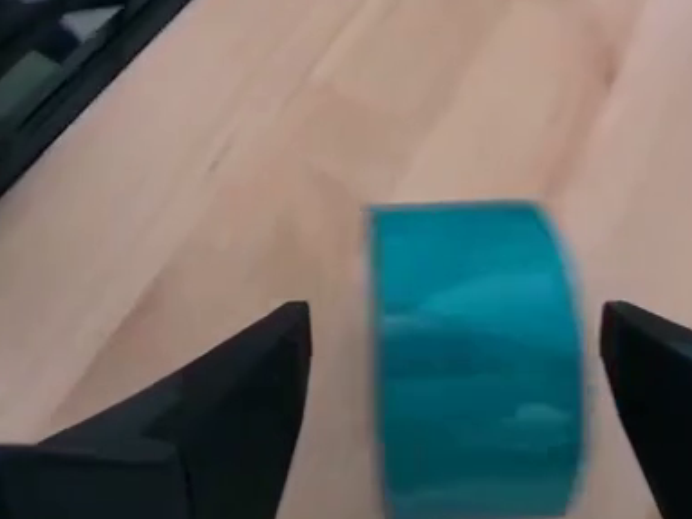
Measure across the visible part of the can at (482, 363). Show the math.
Real size ~ 3.2 cm
Edge pixels: (374, 367), (582, 361)
Size in pixels = sqrt((582 - 374)**2 + (367 - 361)**2) = 208 px
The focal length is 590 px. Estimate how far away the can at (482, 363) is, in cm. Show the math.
Distance = focal length * real size / size in pixels = 590 * 3.2 / 208 = 9.1 cm
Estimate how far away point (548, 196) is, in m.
0.174
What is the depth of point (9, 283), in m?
0.156
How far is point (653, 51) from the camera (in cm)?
20.3
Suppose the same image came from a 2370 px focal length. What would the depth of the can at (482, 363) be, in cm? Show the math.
Distance = focal length * real size / size in pixels = 2370 * 3.2 / 208 = 36.5 cm
